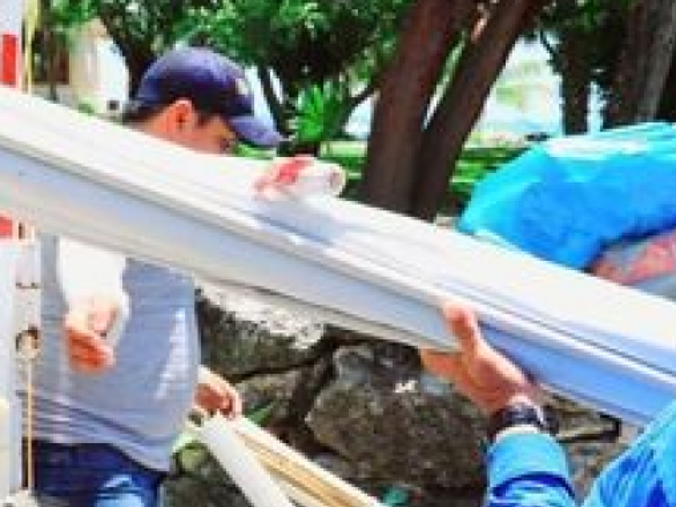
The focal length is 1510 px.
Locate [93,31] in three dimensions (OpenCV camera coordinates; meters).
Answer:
(-4.54, -4.12, 28.11)

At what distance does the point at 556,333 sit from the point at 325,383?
3.58 metres

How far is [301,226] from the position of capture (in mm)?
1883

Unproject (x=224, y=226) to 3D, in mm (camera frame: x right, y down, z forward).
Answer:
(-145, -34, 1919)

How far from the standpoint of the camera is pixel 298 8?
54.9ft

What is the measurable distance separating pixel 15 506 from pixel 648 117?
28.8ft

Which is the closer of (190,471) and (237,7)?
(190,471)

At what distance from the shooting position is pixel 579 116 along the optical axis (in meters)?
19.2

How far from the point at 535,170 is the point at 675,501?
62.6 inches

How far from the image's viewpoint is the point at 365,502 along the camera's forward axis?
4.31 metres

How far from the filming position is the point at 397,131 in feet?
28.4

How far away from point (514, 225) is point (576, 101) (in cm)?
1667

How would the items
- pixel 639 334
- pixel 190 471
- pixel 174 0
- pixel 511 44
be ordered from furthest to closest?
pixel 174 0 > pixel 511 44 > pixel 190 471 > pixel 639 334

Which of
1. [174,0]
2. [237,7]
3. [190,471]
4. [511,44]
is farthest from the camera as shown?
[237,7]

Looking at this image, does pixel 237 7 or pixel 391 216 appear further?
pixel 237 7

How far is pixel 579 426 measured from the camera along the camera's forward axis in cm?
489

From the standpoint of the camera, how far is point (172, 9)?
13530 millimetres

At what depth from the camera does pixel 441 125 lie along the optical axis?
897 centimetres

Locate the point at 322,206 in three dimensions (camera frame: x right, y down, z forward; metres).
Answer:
(-0.02, -0.06, 1.89)

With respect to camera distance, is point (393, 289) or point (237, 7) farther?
point (237, 7)

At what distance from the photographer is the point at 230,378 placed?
536cm

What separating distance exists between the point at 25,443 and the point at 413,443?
116 inches

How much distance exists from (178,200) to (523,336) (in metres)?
0.48
